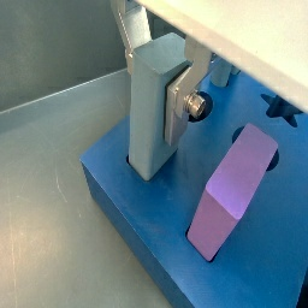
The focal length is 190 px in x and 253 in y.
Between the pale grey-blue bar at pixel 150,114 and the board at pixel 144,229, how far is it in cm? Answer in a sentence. That's roughly 6.1 cm.
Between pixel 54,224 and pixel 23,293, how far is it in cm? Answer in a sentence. That's roughly 4.7 cm.
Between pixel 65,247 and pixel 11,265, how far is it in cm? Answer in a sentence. That's roughly 4.6 cm.
